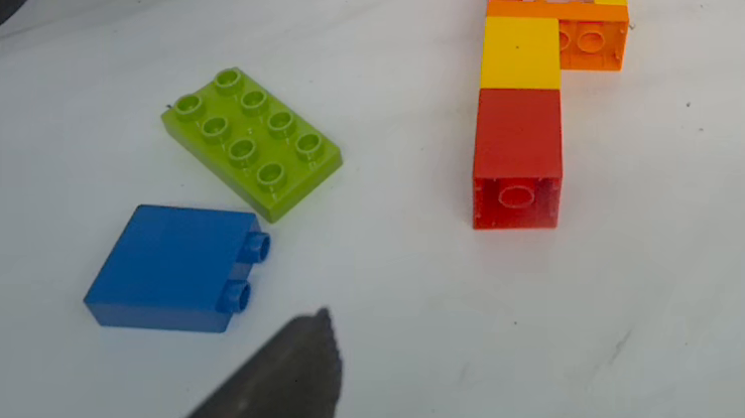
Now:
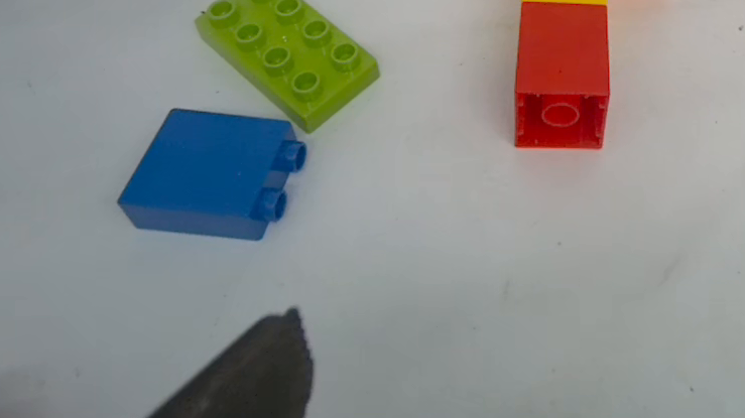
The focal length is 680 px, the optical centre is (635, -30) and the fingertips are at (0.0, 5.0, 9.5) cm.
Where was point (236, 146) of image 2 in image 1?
[201, 239]
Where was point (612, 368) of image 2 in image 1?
out of view
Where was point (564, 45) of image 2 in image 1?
[519, 129]
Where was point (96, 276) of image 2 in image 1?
[56, 378]
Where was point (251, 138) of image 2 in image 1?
[216, 231]
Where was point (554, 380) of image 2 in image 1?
out of view
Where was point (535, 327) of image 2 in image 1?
[492, 407]
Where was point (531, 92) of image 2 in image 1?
[488, 176]
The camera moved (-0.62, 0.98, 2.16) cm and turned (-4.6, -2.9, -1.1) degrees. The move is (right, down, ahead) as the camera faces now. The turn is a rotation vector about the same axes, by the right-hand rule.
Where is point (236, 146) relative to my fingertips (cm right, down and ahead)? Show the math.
Match in image 1: (201, 239)
Lens distortion: small
Corrected for the turn = (201, 239) rotated by (4.6, 2.9, 1.1) degrees = (254, 163)
Disparity in x = 254 - 236 = 18 px
Pixels from centre = 254 - 635 = -381 px
Depth = (focal length × move right - pixels from centre × move ahead) / disparity = (680 × (-0.62) - (-381) × 2.16) / 18 = (-421.6 - (-822.96)) / 18 = 401.36 / 18 = 22.3 cm
Right of the camera ≈ -13.1 cm
Down from the camera ≈ 5.4 cm
From the fingertips = (right, down, depth) - fingertips = (-13.1, 5.4, 22.3) - (0.0, 5.0, 9.5) = (-13.1, 0.4, 12.8) cm
Between the fingers? no
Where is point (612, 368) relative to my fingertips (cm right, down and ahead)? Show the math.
Match in image 1: out of view, so can't triangulate
Depth ≈ 19.8 cm
Right of the camera ≈ -0.7 cm
Down from the camera ≈ 10.9 cm
From the fingertips = (right, down, depth) - fingertips = (-0.7, 10.9, 19.8) - (0.0, 5.0, 9.5) = (-0.7, 5.9, 10.3) cm
Between the fingers? no
